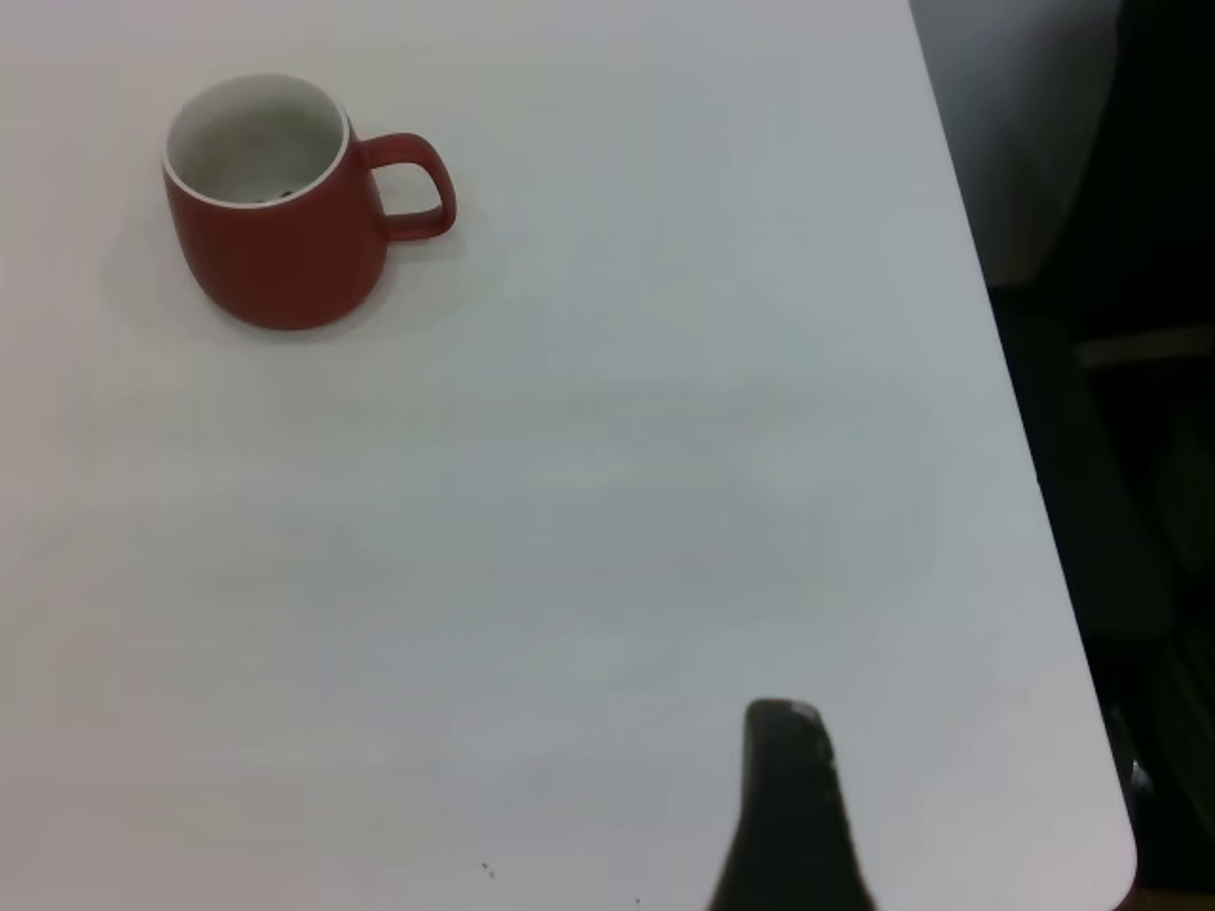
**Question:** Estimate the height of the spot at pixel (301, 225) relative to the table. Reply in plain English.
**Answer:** Measured up from the table, the spot at pixel (301, 225) is at 7.0 cm.

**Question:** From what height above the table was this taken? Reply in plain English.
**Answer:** The camera is 46.7 cm above the table.

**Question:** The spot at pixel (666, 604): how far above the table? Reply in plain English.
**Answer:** Relative to the table, the height of the spot at pixel (666, 604) is 0.0 cm.

